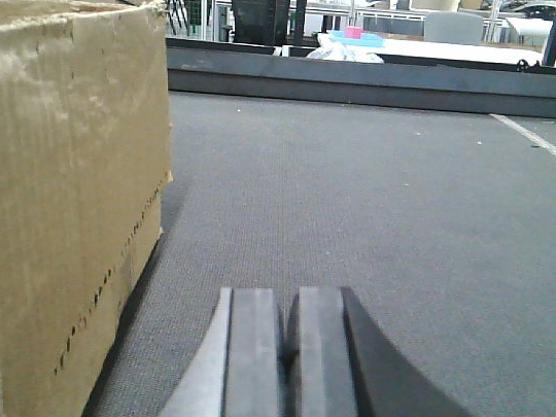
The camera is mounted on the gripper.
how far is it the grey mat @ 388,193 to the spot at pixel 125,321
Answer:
35.0 centimetres
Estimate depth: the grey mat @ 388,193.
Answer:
59.6 centimetres
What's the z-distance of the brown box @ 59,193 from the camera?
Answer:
20.4 centimetres
